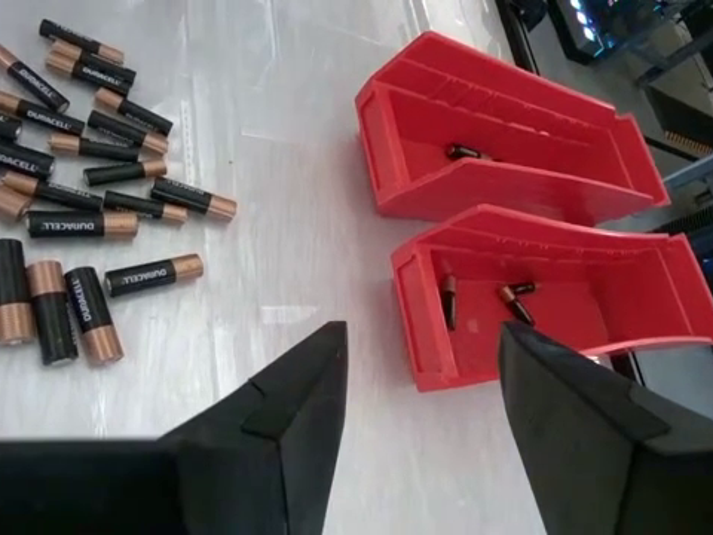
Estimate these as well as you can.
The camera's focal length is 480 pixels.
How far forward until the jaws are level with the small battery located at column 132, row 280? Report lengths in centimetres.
13.4 cm.
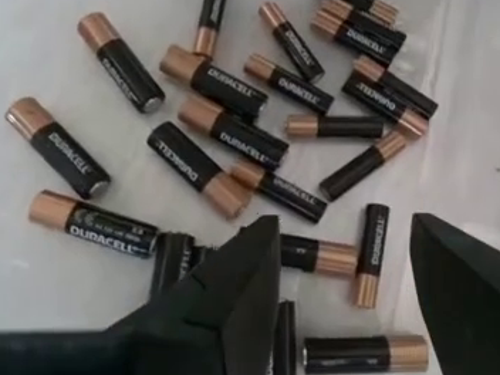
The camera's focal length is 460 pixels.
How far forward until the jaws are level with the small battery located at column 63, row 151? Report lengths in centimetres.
7.5 cm.
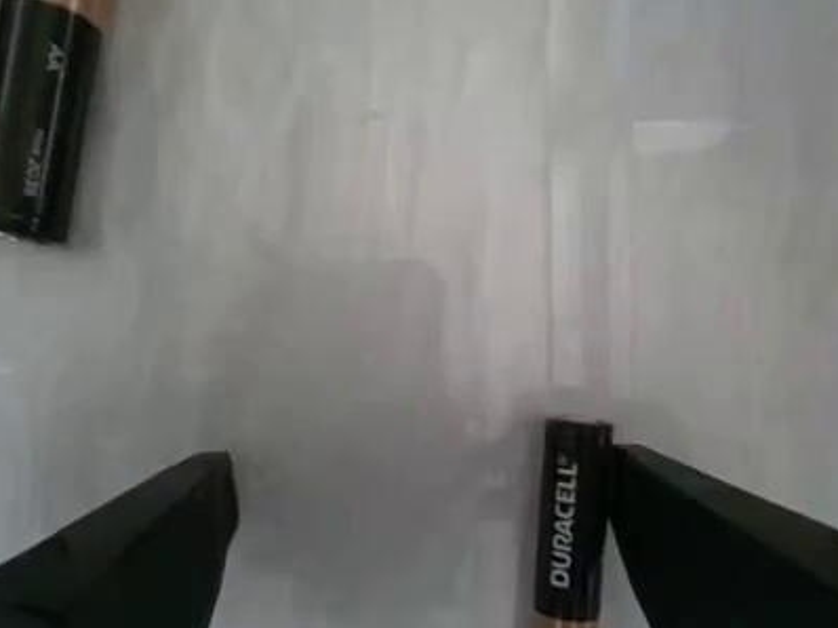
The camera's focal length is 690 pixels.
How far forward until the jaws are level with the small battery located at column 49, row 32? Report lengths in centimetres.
0.8 cm.
